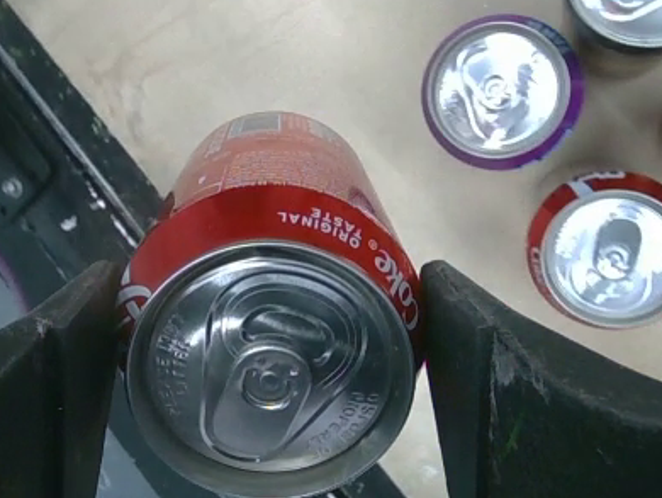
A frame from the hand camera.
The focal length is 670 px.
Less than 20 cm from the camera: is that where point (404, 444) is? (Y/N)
N
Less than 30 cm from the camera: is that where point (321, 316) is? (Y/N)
Y
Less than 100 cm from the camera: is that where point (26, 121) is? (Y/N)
Y
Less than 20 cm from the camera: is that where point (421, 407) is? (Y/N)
N
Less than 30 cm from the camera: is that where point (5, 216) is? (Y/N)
N
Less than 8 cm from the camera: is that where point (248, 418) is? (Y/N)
N
